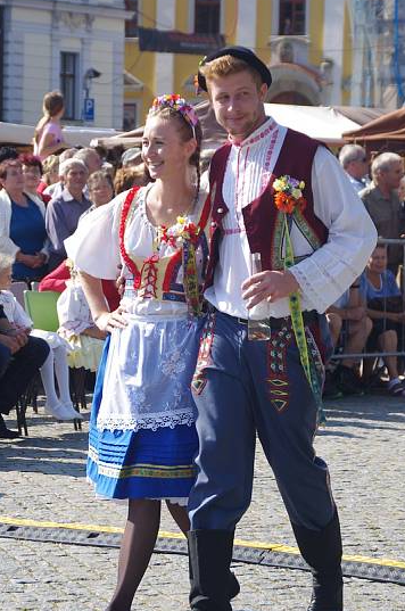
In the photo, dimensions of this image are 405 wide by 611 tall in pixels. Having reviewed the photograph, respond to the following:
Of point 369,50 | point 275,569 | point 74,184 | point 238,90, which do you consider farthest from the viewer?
point 369,50

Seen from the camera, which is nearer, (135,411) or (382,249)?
(135,411)

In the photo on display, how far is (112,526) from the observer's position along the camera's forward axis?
7599mm

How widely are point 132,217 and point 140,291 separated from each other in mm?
301

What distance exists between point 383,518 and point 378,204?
6156 mm

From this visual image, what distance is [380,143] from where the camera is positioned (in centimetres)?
1859

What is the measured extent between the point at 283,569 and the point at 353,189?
178 cm

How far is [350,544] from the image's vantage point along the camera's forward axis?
23.8ft

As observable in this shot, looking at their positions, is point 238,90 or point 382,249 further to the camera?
point 382,249

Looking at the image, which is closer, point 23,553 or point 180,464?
point 180,464

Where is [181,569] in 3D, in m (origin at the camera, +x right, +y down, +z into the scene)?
(-0.08, 1.02, 6.71)

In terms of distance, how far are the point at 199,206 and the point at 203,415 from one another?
0.74m

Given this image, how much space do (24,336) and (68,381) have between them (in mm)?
667

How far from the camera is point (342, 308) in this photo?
521 inches

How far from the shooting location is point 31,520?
771cm

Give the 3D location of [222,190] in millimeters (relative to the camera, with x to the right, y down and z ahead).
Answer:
(66, -378, 5701)

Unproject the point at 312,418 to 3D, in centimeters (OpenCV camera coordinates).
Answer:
(36, 36, 564)

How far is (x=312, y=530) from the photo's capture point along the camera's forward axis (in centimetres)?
574

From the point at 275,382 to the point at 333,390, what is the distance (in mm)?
7726

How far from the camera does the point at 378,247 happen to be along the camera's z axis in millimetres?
13174

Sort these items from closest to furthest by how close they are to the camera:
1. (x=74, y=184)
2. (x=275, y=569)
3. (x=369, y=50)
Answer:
(x=275, y=569) → (x=74, y=184) → (x=369, y=50)

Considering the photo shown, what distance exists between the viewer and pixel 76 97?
49545 millimetres

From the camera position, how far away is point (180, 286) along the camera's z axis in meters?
5.82
